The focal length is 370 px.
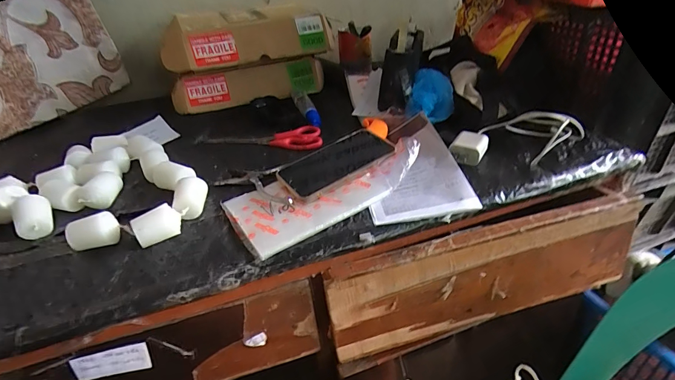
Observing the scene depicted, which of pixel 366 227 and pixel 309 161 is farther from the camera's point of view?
pixel 309 161

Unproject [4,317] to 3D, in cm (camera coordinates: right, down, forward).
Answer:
(-31.4, 12.0, 34.4)

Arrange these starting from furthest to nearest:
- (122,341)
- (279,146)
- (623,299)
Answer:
(279,146), (623,299), (122,341)

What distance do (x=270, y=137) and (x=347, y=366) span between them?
0.360m

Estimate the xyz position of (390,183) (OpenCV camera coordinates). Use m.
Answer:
(0.068, -0.008, 0.466)

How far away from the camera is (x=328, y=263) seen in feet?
1.342

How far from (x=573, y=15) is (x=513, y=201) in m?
0.379

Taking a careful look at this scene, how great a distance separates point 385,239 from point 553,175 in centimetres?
24.5

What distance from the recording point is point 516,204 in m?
0.460

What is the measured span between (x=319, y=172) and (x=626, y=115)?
493 millimetres

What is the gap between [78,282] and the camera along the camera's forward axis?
0.372 m

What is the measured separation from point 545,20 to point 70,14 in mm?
841

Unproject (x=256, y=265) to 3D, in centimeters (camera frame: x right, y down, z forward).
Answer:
(-8.4, 7.8, 38.0)

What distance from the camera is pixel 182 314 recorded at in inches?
14.59

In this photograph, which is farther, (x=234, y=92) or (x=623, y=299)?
(x=234, y=92)

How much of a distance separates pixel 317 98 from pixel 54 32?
500 mm

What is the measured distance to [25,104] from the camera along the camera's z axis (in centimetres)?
68.7

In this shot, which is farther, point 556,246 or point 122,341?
point 556,246

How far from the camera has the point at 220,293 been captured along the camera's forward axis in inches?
14.57

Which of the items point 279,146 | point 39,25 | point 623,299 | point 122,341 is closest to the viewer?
point 122,341

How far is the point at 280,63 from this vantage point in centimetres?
74.1

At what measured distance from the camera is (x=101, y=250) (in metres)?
0.417

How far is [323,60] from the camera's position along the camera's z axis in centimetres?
77.8
